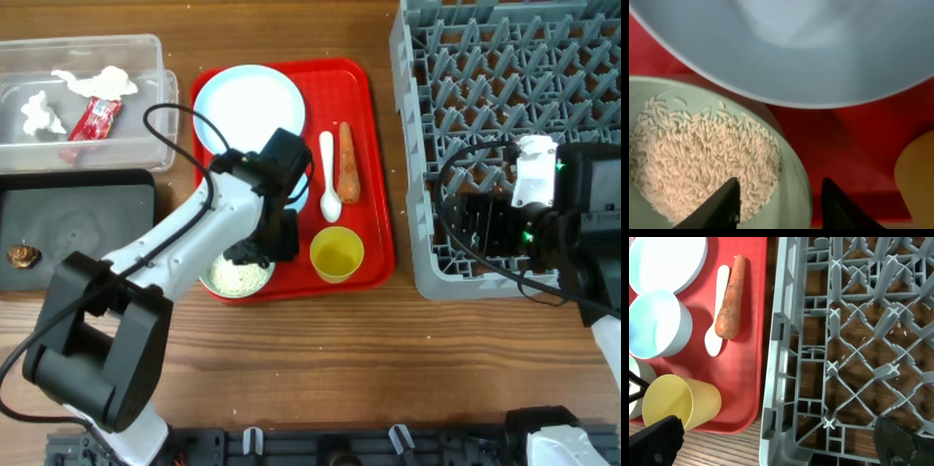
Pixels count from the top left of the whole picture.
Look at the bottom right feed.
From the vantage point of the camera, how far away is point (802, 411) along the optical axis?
0.894 feet

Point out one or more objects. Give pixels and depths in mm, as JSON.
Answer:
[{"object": "pale blue bowl", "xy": [655, 325], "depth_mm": 374}]

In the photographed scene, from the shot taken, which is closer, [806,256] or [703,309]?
[806,256]

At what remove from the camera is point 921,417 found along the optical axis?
242mm

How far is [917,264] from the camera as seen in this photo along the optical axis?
266 millimetres

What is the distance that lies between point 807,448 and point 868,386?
0.369 ft

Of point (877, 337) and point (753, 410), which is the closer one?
point (877, 337)

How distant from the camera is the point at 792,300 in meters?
0.247

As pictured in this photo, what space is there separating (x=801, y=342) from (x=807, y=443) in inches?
5.21

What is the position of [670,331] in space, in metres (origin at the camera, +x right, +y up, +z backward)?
(-0.200, 0.035, -0.365)

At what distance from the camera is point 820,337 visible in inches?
11.49

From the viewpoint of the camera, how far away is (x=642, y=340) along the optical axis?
0.353 m

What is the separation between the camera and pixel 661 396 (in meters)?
0.275

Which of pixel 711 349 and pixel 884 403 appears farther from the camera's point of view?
pixel 711 349

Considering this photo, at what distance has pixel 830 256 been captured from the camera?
29.3cm

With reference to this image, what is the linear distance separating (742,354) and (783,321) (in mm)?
122

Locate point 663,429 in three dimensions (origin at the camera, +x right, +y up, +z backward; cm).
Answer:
(-4.6, -3.0, -7.9)

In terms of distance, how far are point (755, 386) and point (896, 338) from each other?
7.93 inches
